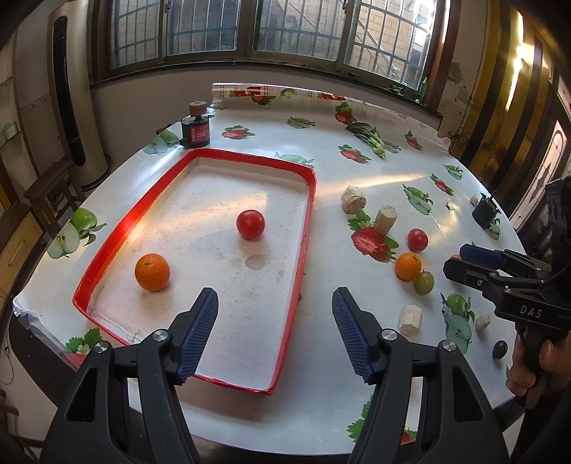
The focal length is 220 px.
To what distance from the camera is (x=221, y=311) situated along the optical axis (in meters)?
0.19

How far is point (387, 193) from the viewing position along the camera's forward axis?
360 mm

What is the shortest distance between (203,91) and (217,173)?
4.273 ft

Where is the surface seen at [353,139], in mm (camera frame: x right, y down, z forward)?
(212, -256, 525)

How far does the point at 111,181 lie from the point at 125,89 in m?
1.66

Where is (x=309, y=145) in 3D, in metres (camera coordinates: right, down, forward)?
(0.077, -0.192, 0.447)

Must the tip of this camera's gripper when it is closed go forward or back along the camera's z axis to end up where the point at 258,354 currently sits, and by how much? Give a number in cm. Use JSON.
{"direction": "forward", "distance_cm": 3.6}

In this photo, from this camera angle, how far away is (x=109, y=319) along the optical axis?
0.16m

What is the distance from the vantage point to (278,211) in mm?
289

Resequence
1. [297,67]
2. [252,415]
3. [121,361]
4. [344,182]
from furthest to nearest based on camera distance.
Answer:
[297,67] > [344,182] > [252,415] > [121,361]

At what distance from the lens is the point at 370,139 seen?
50.7 centimetres

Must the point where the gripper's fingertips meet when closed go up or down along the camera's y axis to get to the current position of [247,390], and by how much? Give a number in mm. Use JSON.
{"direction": "down", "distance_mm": 72}

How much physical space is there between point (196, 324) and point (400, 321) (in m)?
0.21

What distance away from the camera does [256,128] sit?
0.49 meters

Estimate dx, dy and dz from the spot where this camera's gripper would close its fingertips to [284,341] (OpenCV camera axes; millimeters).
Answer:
(8, 49, 26)

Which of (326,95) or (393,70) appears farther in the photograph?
(393,70)

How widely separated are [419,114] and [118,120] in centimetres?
234.3

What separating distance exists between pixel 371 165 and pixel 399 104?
112.9 cm

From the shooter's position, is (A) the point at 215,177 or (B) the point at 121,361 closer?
(B) the point at 121,361

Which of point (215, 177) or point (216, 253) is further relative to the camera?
point (215, 177)

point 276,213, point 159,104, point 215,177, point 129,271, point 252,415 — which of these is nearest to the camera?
point 252,415

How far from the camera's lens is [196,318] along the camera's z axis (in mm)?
86

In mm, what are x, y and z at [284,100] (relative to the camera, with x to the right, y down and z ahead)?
(32, -411, 587)

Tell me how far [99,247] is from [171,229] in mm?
106

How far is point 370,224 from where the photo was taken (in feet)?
0.98

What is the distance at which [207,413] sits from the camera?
12.3 centimetres

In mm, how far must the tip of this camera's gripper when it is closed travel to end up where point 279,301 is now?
80
